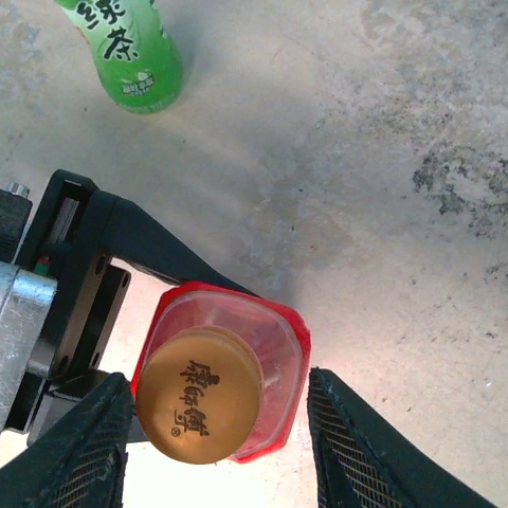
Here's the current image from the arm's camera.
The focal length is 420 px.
sideways offset the orange cap at (198, 395) vs gripper
(in millimeters) Write numbers in words.
Answer:
left: five millimetres
